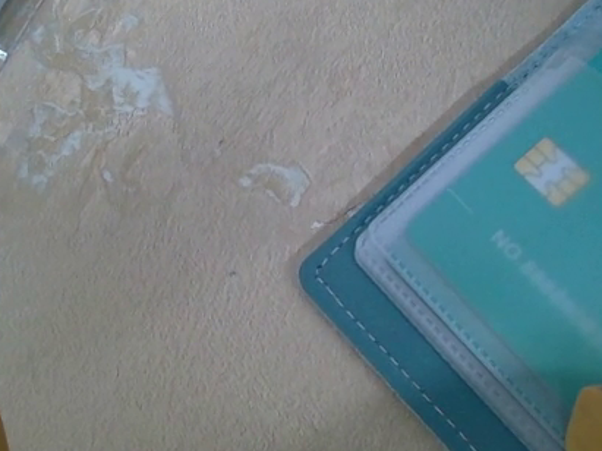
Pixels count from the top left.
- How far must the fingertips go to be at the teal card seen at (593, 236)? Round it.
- 0.06 m from the fingertips.
